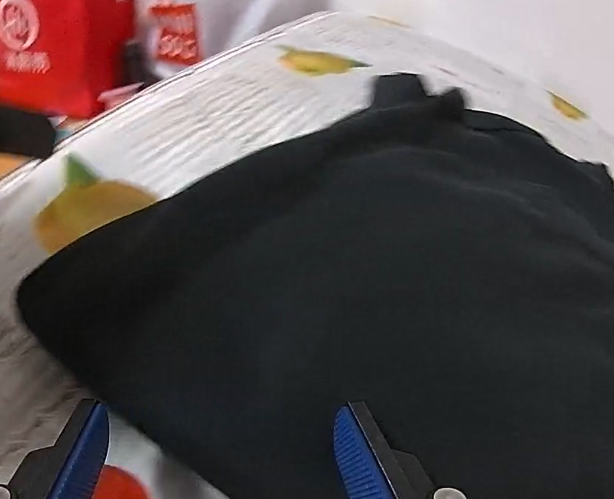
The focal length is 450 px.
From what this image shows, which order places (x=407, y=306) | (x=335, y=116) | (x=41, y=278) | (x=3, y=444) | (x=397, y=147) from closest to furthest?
(x=3, y=444) → (x=41, y=278) → (x=407, y=306) → (x=397, y=147) → (x=335, y=116)

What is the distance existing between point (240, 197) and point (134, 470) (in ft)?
0.367

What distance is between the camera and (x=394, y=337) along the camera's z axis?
0.158 meters

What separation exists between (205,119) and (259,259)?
0.486 ft

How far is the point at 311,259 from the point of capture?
0.174 metres

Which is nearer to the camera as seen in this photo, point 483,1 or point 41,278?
point 41,278

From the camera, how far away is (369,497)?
8.5cm

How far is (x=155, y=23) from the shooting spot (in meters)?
0.534

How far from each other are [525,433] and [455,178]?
0.439 feet

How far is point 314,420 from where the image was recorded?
0.444 ft

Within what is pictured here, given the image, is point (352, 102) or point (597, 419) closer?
point (597, 419)

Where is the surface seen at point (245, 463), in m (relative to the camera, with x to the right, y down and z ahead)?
(-0.017, 0.065, 0.126)

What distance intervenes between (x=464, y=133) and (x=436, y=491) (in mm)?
243

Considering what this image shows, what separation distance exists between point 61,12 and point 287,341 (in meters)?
0.556

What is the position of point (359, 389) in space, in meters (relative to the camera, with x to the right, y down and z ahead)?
(0.018, 0.045, 0.145)

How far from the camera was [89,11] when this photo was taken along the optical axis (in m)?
0.482

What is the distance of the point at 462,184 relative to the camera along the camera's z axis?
224mm

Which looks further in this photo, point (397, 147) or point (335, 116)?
point (335, 116)

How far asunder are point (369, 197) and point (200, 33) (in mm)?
426

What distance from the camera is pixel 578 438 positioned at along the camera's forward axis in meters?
0.145

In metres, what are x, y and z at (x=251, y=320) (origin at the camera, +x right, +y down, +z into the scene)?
(-0.019, 0.024, 0.154)

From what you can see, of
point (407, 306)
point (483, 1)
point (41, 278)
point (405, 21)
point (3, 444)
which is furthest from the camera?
point (405, 21)

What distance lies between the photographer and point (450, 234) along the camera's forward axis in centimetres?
19.4
